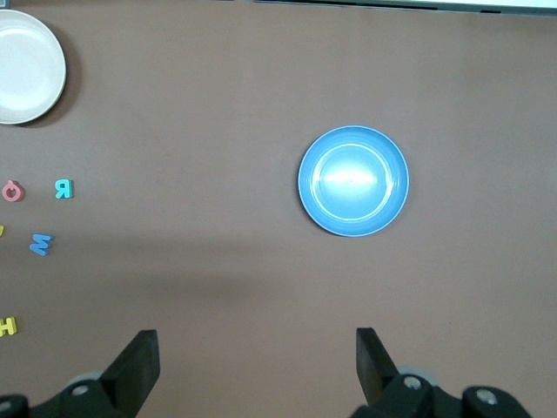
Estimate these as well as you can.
Could you estimate how far the blue plate is from the camera (centimeters)?
Approx. 61.4 cm.
